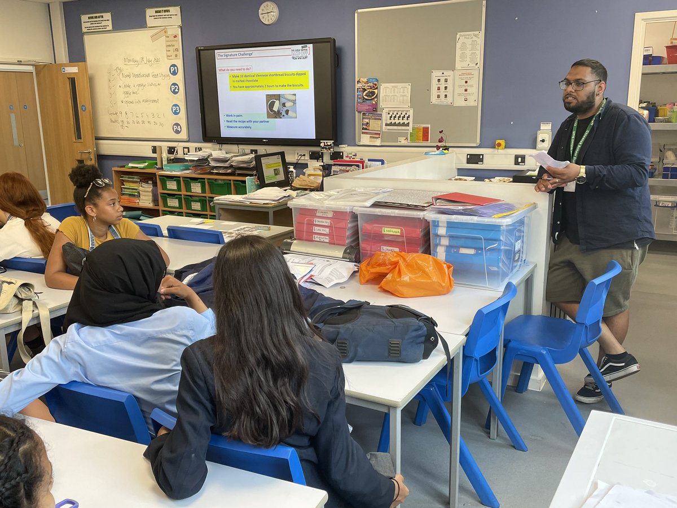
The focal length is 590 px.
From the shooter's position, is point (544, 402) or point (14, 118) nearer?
point (544, 402)

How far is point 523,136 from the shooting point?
4832mm

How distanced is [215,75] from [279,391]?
542 centimetres

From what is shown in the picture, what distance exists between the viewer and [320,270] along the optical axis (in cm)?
266

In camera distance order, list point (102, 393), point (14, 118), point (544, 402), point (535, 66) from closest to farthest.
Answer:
1. point (102, 393)
2. point (544, 402)
3. point (535, 66)
4. point (14, 118)

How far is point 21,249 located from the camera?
297cm

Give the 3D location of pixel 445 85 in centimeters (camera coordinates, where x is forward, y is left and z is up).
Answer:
(504, -92, 145)

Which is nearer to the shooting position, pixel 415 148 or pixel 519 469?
pixel 519 469

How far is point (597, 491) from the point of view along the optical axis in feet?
3.55

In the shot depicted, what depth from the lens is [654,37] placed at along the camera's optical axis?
6074 mm

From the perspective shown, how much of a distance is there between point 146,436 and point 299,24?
16.0 feet

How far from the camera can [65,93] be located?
6859 mm

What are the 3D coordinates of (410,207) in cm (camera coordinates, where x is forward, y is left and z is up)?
(267, -33, 21)

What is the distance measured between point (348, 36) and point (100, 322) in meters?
4.42

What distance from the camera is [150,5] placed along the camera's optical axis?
6387 millimetres

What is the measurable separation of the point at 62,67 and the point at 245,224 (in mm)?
4221

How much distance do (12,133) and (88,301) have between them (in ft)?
21.4

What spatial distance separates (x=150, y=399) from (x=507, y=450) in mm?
1522

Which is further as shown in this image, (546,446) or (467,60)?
(467,60)

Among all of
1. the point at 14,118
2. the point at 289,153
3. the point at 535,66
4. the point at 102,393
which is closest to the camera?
the point at 102,393

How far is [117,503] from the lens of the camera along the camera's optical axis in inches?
45.6

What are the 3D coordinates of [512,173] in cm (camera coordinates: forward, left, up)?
(494, -147, 68)

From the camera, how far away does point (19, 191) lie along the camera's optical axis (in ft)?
9.70
